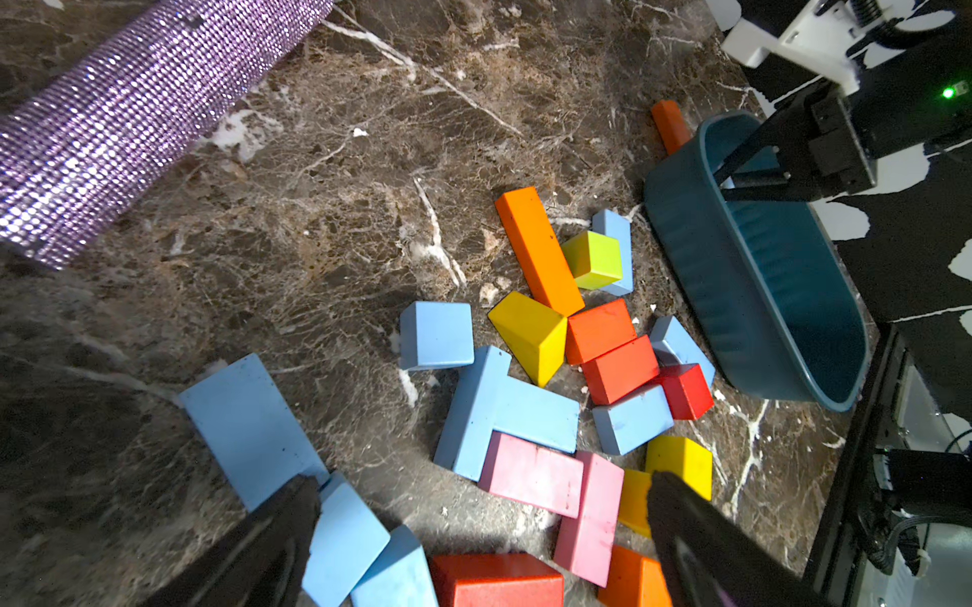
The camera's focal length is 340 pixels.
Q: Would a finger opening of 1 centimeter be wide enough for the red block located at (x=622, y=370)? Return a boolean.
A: false
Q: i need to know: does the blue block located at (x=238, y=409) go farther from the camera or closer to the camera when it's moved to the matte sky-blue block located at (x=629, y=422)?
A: farther
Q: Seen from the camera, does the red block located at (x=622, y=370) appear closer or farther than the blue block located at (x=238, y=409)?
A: farther
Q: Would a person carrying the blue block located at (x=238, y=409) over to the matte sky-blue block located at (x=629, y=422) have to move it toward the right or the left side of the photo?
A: right
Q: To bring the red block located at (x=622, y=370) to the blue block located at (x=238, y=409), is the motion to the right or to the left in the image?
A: left
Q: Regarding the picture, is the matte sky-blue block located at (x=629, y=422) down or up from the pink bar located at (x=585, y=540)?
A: up
